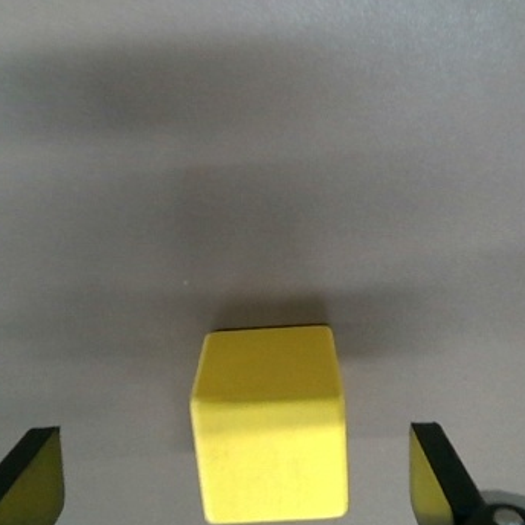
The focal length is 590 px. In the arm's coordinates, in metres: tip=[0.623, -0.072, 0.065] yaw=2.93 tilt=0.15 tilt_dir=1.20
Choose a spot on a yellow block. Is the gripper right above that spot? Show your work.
Yellow block: at (266, 400)
Where the gripper would land: (244, 373)
Offset right in the picture ≈ 0.008 m
Offset up in the picture ≈ -0.004 m
Picture right, in the arm's axes = (cos(yaw), sin(yaw)) = (cos(2.93), sin(2.93)) = (-0.978, 0.210)
Picture up, in the arm's axes = (-sin(yaw), cos(yaw)) = (-0.210, -0.978)
Move = offset right · picture right + offset up · picture up = 0.008 · (-0.978, 0.210) + (-0.004) · (-0.210, -0.978) = (-0.007, 0.006) m
Target = tip + move = (0.623, -0.072) + (-0.007, 0.006) = (0.616, -0.066) m
Length of the move = √((-0.007)² + 0.006²) = 0.009 m
Lined up (within 0.02 m)? 0.009 < 0.02, so yes
